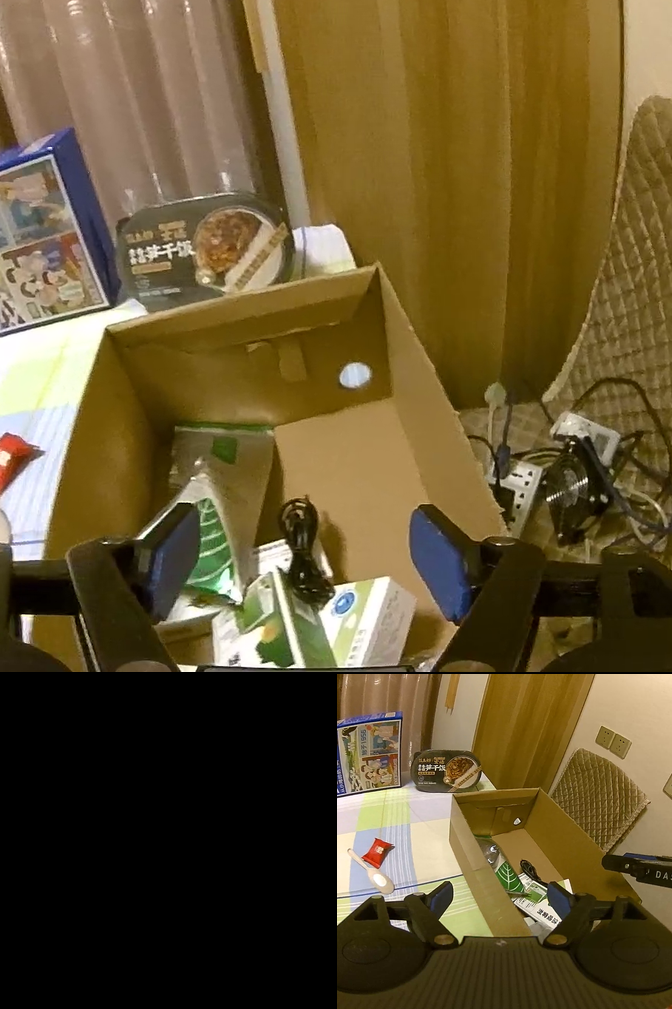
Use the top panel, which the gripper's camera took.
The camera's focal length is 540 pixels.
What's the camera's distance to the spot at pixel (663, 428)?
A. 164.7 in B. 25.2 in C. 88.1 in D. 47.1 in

B.

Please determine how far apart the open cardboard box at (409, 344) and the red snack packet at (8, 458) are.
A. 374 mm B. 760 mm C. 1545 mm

A.

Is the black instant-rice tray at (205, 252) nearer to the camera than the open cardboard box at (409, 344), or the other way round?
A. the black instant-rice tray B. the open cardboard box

B.

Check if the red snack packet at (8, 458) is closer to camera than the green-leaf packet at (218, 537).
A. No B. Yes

A.

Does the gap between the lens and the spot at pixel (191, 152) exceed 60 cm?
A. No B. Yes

B.

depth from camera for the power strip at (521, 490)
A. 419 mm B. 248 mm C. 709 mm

C.

